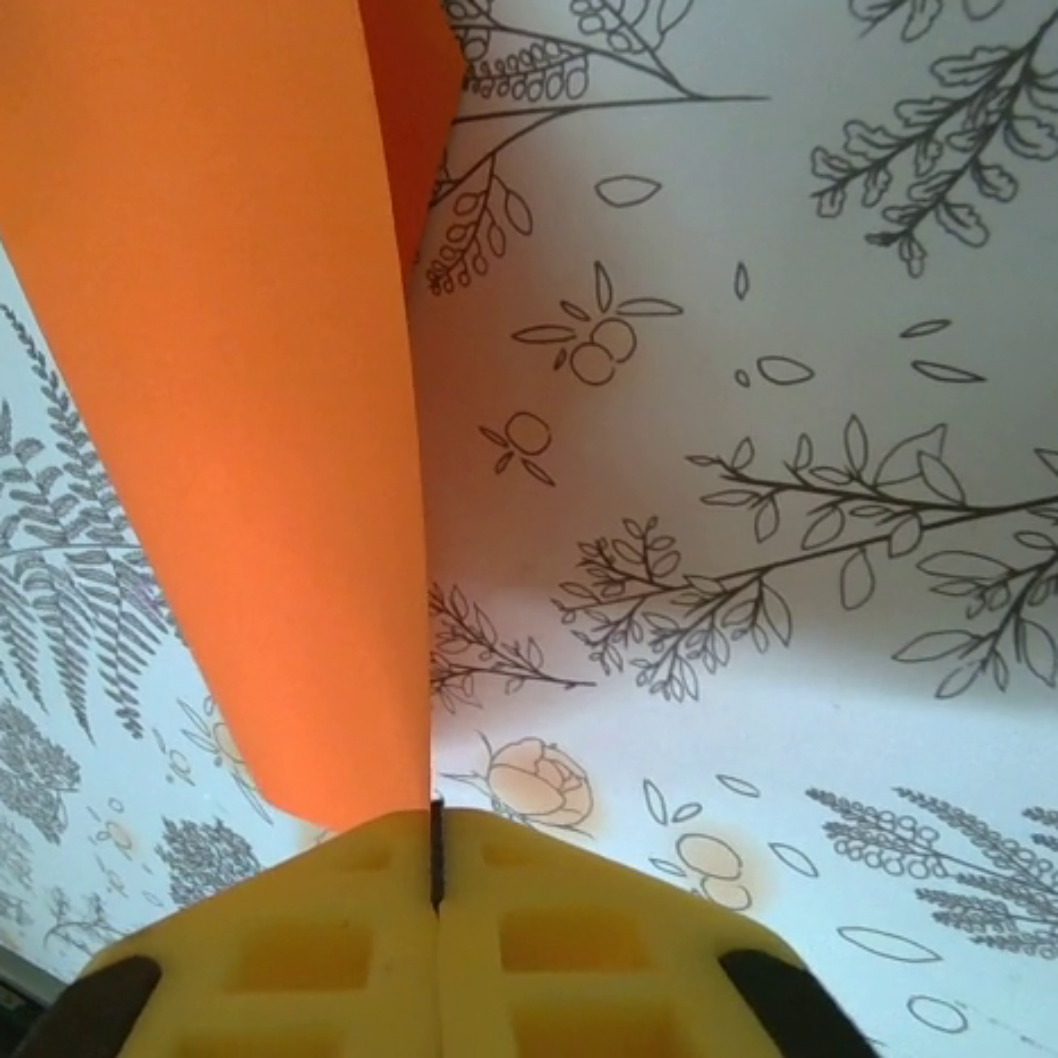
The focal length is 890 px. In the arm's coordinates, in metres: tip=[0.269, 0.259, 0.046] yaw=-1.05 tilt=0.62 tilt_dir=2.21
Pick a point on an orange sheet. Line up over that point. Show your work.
Orange sheet: pixel (175, 150)
Going straight down, the gripper lands at: (585, 671)
Offset right in the picture ≈ -0.041 m
Offset up in the picture ≈ 0.066 m
Picture right, in the arm's axes = (cos(yaw), sin(yaw)) = (cos(-1.05), sin(-1.05)) = (0.498, -0.867)
Picture up, in the arm's axes = (-sin(yaw), cos(yaw)) = (0.867, 0.498)
Move = offset right · picture right + offset up · picture up = -0.041 · (0.498, -0.867) + 0.066 · (0.867, 0.498) = (0.037, 0.068) m
New position = tip + move = (0.269, 0.259) + (0.037, 0.068) = (0.306, 0.327) m
Distance to move = √(0.037² + 0.068²) = 0.077 m
Already lined up (within 0.02 m)? 0.077 ≥ 0.02, so no
